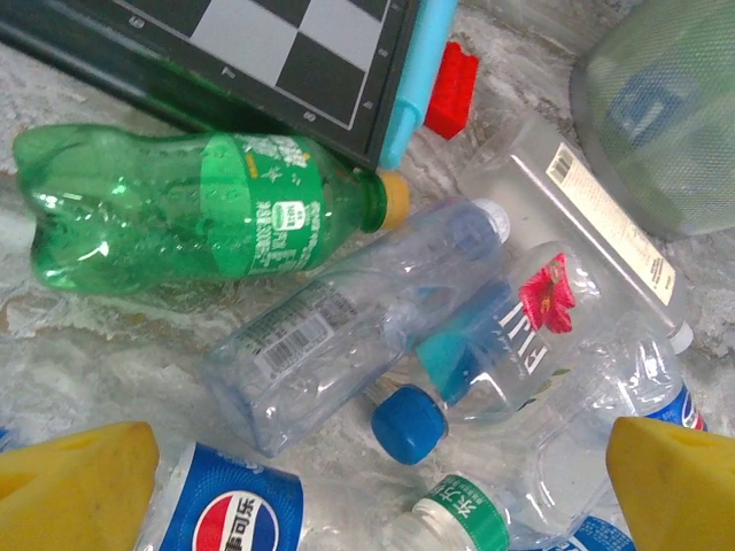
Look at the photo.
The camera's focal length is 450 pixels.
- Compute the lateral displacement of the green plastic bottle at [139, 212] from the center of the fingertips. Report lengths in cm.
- It's 8 centimeters to the left.
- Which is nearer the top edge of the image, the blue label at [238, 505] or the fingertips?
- The fingertips are nearer the top of the image than the blue label at [238, 505].
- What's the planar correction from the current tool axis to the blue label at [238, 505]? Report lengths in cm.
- It's 5 centimeters to the left and 6 centimeters down in the gripper's frame.
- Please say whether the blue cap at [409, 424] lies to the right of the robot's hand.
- yes
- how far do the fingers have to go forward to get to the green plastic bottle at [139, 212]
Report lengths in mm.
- Roughly 72 millimeters.
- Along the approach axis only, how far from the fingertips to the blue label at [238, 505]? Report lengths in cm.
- Roughly 3 centimeters ahead of the tips.
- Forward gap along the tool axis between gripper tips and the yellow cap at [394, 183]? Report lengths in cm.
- 16 centimeters.
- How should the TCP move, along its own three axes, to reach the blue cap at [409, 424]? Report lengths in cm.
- In the gripper frame, the offset from the fingertips to the blue cap at [409, 424] is 1 centimeter to the right, 7 centimeters down and 8 centimeters forward.
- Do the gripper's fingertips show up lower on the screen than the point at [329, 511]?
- No.
